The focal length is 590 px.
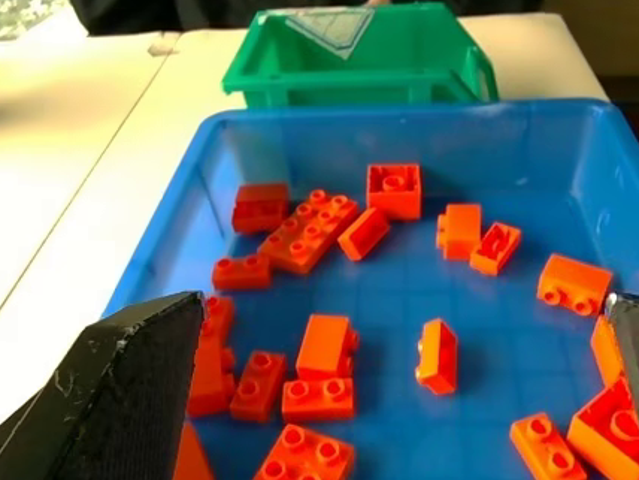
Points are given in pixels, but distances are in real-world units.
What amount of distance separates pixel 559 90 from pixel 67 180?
384 mm

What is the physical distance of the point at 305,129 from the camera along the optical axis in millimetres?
346

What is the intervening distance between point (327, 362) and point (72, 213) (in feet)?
0.752

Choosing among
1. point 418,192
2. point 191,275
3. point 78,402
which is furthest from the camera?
point 418,192

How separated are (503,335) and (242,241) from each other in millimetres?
154

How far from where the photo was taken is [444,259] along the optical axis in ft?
1.027

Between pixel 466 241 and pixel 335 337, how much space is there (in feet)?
0.298

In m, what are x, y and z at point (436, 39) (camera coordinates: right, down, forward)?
(0.086, -0.147, 0.435)

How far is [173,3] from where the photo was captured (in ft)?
2.730

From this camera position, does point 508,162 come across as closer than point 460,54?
Yes

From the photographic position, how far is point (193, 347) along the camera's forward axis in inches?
3.82

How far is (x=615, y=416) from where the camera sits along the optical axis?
210 mm

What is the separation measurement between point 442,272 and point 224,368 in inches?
4.79

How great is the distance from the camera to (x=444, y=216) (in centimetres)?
32.7

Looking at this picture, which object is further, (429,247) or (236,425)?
(429,247)

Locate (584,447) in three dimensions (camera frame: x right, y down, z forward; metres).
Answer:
(0.100, 0.078, 0.211)

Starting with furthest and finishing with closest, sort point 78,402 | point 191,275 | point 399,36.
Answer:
point 399,36, point 191,275, point 78,402

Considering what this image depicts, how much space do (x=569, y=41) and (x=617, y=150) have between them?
0.974ft

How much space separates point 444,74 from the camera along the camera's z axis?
33.6 centimetres

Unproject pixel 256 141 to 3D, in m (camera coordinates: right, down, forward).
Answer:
(-0.037, -0.058, 0.353)

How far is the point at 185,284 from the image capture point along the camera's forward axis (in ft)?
0.923

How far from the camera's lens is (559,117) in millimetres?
329

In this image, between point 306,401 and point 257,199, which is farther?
point 257,199
